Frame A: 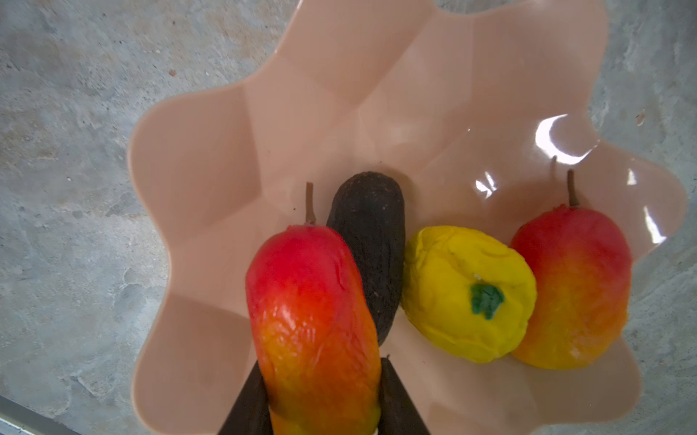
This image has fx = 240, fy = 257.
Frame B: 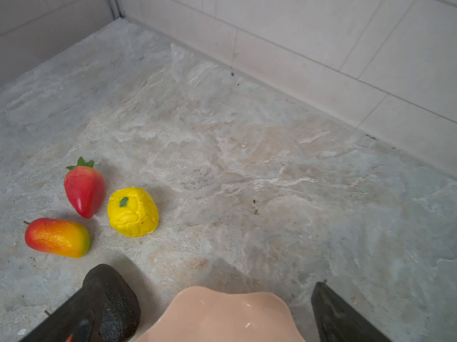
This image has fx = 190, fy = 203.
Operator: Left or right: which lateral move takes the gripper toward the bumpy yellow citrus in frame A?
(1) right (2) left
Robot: (1)
